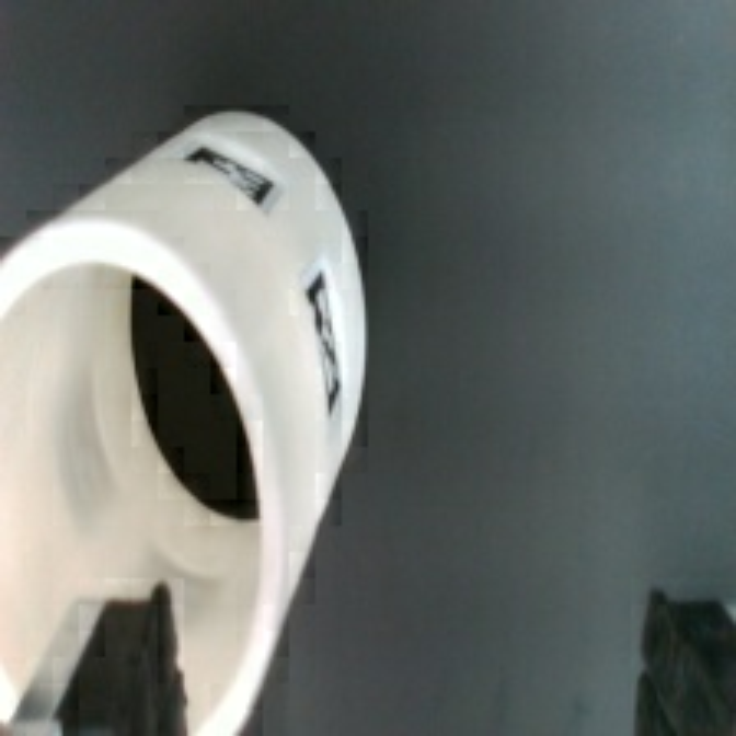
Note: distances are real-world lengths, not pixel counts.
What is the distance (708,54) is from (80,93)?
217 millimetres

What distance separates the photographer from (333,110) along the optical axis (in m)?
0.181

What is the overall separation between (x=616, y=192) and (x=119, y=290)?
0.172 meters

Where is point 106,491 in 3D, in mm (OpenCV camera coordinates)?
(-77, 21, 150)

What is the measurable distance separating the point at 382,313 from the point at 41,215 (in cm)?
12.3

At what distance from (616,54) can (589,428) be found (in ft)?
0.246

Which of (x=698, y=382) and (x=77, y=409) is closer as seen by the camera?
(x=77, y=409)

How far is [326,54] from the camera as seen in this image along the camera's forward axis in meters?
0.179

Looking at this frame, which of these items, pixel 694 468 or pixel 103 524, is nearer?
pixel 103 524

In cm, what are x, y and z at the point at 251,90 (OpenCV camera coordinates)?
(-4.2, -5.3, 18.0)

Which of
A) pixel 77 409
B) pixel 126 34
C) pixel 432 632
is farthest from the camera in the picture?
pixel 432 632

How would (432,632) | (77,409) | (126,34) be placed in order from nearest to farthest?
(77,409)
(126,34)
(432,632)

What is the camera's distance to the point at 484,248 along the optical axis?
186 millimetres

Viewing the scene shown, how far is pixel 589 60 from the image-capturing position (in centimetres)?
17.9

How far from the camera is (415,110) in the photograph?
18.1cm

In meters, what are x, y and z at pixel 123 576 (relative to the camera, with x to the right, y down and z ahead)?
(-0.068, 0.033, 0.143)

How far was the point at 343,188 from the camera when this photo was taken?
0.602 ft

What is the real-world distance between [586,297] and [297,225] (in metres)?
0.109

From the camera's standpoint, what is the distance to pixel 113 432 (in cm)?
16.2

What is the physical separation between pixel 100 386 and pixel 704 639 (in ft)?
0.508

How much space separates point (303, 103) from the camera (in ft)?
0.592

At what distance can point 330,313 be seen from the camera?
0.146 m

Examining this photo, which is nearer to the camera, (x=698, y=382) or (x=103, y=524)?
(x=103, y=524)
